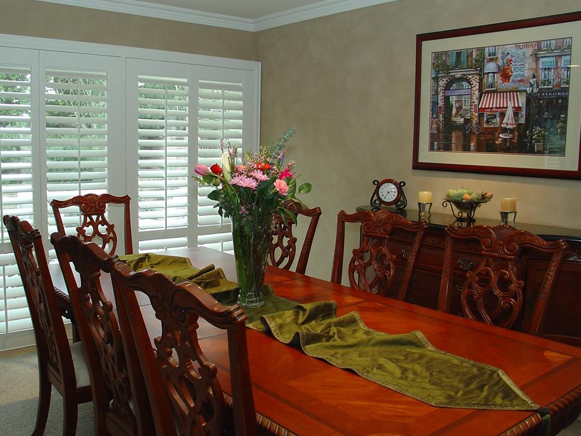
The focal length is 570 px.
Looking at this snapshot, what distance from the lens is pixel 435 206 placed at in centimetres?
382

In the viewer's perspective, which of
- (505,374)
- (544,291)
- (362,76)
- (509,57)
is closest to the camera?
(505,374)

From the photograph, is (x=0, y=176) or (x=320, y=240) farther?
(x=320, y=240)

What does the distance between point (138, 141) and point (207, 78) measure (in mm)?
833

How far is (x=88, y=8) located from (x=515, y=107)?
117 inches

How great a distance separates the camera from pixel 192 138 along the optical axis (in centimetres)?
457

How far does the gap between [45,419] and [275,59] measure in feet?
11.0

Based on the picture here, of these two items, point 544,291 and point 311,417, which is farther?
point 544,291

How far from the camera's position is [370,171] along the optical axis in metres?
4.21

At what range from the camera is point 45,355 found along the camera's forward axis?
2623 millimetres

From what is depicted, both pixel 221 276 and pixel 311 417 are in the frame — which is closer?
pixel 311 417

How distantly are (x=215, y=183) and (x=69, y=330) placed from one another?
7.28ft

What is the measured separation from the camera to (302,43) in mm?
4615

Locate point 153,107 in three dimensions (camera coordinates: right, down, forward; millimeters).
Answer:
(-1074, -866, 4365)

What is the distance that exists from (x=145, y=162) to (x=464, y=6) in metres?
2.48

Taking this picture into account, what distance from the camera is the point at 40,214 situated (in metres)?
3.85

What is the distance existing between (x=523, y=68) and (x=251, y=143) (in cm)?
237

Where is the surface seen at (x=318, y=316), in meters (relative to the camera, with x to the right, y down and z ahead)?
(0.11, 0.37, 2.16)

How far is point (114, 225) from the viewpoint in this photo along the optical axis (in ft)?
12.7

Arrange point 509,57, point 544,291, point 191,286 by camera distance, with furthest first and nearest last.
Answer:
point 509,57 > point 544,291 > point 191,286

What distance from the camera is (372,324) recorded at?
216 centimetres

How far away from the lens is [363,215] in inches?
113

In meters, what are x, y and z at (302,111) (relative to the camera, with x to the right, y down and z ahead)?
(0.09, -0.88, 4.69)
